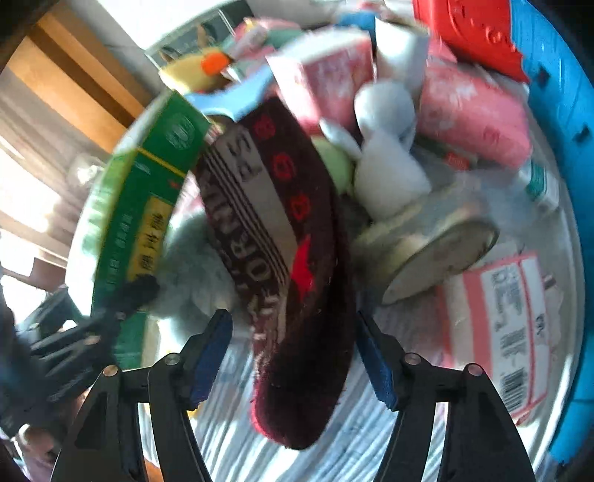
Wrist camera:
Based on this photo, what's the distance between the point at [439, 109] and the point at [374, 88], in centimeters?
approx. 6.6 centimeters
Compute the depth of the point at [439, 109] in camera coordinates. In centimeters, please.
approx. 14.8 centimeters
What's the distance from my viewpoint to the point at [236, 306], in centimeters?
approx. 17.4 centimeters
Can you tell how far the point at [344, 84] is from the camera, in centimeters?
approx. 15.8 centimeters
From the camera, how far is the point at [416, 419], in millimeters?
approx. 43 millimeters
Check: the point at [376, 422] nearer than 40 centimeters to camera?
yes
